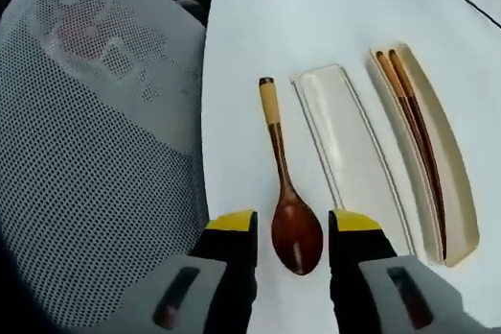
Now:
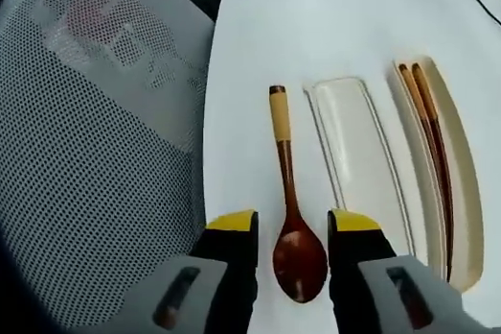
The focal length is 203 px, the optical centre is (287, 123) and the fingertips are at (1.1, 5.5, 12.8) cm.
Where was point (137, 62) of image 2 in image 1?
[131, 68]
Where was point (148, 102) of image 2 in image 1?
[145, 107]
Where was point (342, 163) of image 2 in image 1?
[330, 145]
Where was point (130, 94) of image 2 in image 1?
[127, 99]
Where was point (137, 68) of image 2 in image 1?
[131, 74]
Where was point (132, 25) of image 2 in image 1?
[124, 33]
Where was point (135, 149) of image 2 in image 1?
[134, 151]
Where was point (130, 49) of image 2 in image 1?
[123, 56]
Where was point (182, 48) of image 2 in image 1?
[175, 53]
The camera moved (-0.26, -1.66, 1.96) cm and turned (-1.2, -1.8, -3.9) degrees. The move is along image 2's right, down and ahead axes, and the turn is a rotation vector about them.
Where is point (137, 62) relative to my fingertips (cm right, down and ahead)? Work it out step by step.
In image 1: (131, 68)
Lens distortion: too large to triangulate
Depth by eye ≈ 14.5 cm
Right of the camera ≈ -14.0 cm
Down from the camera ≈ -5.6 cm
Offset = (right, down, depth) - fingertips = (-14.0, -5.6, 14.5) - (1.1, 5.5, 12.8) = (-15.1, -11.1, 1.7) cm
Between the fingers? no
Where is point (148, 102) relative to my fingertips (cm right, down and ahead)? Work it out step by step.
In image 1: (145, 107)
Lens distortion: too large to triangulate
Depth by eye ≈ 15.6 cm
Right of the camera ≈ -12.9 cm
Down from the camera ≈ -1.9 cm
Offset = (right, down, depth) - fingertips = (-12.9, -1.9, 15.6) - (1.1, 5.5, 12.8) = (-14.0, -7.4, 2.8) cm
Between the fingers? no
